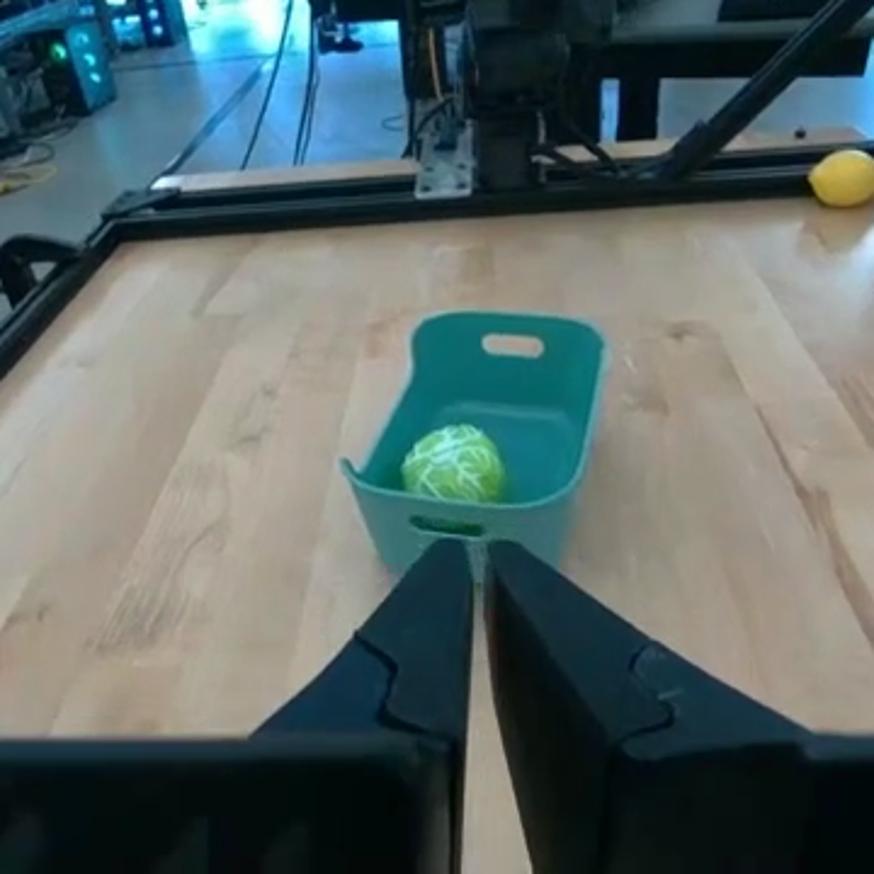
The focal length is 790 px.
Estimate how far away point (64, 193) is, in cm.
339.2
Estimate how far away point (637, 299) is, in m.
0.549
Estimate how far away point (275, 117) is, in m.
3.710
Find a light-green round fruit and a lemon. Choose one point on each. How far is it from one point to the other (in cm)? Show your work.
Light-green round fruit: pixel (455, 469), depth ≈ 35.8 cm
Lemon: pixel (848, 180), depth ≈ 62.4 cm
Difference across the image ≈ 39.9 cm
Depth difference = 62.4 - 35.8 = 26.6 cm
Total distance = sqrt(difference across the image^2 + depth difference^2) = sqrt(39.9^2 + 26.6^2) = 48.0 cm
